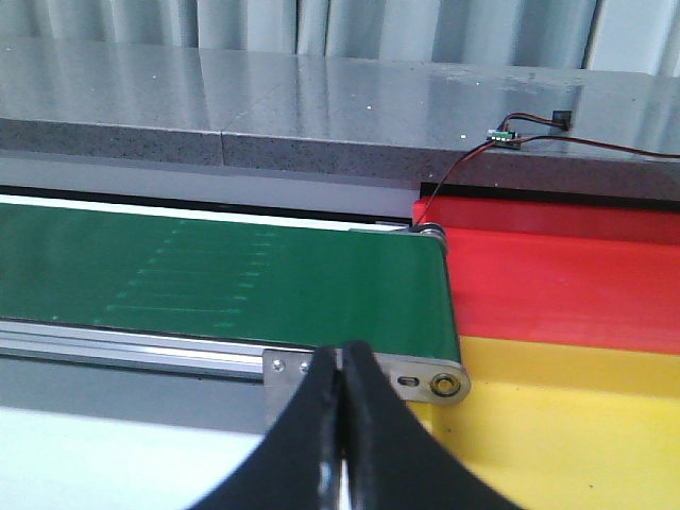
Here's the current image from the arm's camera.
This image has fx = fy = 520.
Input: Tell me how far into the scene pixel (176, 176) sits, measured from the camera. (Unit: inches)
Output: 23.7
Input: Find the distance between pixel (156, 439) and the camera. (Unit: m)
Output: 0.318
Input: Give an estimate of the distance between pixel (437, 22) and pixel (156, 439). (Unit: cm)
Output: 95.9
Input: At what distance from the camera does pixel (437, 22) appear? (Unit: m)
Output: 1.039
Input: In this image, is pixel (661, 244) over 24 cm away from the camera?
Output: Yes
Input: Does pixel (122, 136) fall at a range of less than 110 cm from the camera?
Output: Yes
